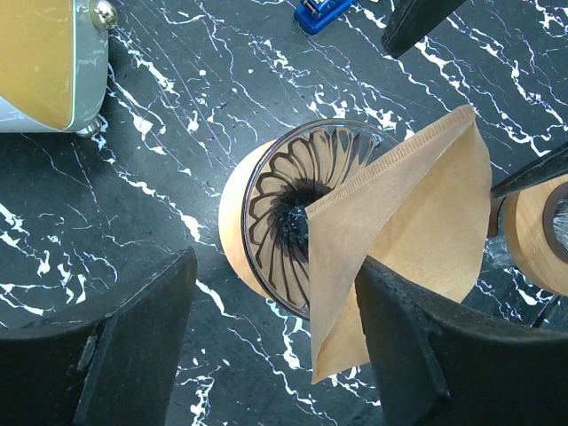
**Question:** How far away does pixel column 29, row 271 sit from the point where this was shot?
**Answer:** 31.2 cm

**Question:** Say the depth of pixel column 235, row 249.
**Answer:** 23.5 cm

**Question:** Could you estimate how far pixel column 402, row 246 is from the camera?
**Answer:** 15.4 cm

